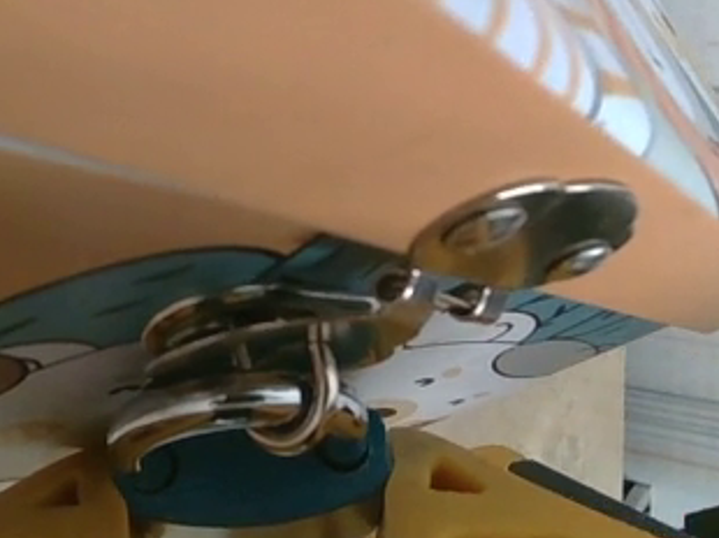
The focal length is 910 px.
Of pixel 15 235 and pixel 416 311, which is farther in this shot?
pixel 416 311

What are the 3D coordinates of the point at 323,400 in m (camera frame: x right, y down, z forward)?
(-0.003, 0.011, 0.076)

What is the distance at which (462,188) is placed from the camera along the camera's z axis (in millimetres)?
57

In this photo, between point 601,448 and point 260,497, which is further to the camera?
point 601,448

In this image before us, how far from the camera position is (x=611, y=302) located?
0.090 meters

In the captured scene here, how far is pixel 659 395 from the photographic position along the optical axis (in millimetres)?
677

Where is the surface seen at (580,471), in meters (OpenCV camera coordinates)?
(0.122, 0.111, 0.540)

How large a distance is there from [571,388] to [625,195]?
461 millimetres

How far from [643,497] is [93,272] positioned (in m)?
0.680

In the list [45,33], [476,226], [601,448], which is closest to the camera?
[45,33]

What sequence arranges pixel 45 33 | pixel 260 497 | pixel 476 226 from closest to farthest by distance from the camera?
pixel 45 33 → pixel 476 226 → pixel 260 497

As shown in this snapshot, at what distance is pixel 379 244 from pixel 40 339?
0.026m

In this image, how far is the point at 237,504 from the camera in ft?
0.265

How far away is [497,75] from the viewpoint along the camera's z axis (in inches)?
1.83

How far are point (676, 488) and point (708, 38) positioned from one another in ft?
1.029

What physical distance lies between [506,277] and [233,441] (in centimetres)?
3.2

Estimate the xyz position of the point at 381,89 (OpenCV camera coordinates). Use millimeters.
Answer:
(1, -9, 45)

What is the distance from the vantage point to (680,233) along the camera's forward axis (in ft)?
0.256

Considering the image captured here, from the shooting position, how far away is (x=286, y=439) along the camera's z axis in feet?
0.255

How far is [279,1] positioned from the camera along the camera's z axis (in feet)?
0.123

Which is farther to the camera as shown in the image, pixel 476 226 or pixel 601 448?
pixel 601 448

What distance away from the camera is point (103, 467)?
0.289 ft
